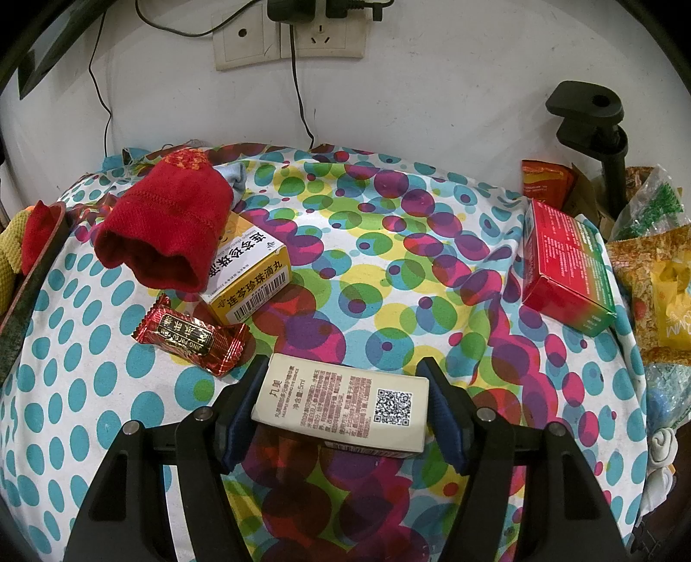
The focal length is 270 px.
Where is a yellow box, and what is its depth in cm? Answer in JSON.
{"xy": [250, 266], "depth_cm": 13.4}
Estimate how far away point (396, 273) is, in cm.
17.5
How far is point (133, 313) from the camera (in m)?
0.149
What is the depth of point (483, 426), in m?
0.062
